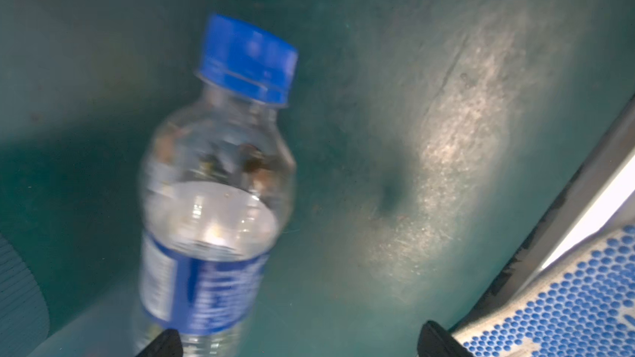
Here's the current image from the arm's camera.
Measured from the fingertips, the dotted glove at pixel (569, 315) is 6 in away.
